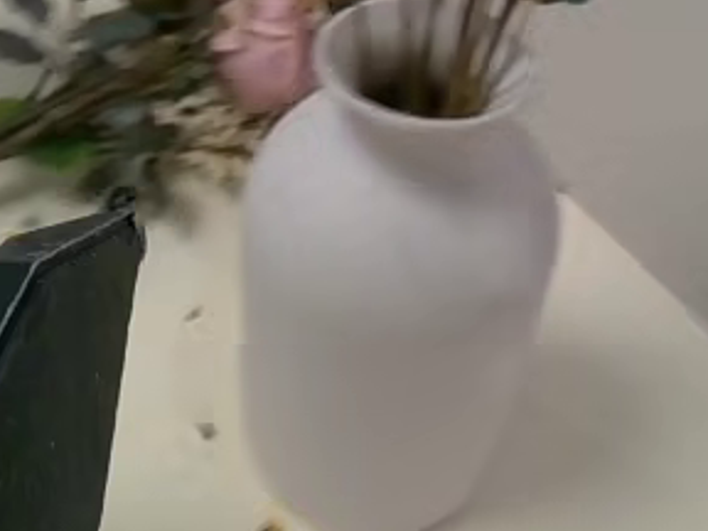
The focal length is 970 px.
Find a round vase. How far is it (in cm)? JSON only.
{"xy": [401, 232], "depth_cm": 21.5}
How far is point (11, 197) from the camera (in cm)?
35.1
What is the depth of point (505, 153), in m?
0.220
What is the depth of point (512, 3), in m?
0.210
